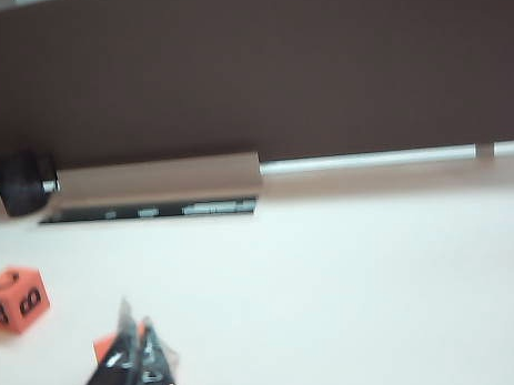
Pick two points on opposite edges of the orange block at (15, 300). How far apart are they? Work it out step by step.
True size ≈ 7.4 cm
Edges: (3, 271), (26, 328)
Apparent size = sqrt((26 - 3)^2 + (328 - 271)^2) = 61 px
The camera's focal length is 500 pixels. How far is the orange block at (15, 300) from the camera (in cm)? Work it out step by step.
Distance from the camera = focal length * true size / apparent size = 500 * 7.4 / 61 = 60.7 cm
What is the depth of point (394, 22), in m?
0.689
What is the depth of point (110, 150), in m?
0.900
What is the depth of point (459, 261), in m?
0.530
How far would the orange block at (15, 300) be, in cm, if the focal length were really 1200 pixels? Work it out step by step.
Distance from the camera = focal length * true size / apparent size = 1200 * 7.4 / 61 = 145.6 cm
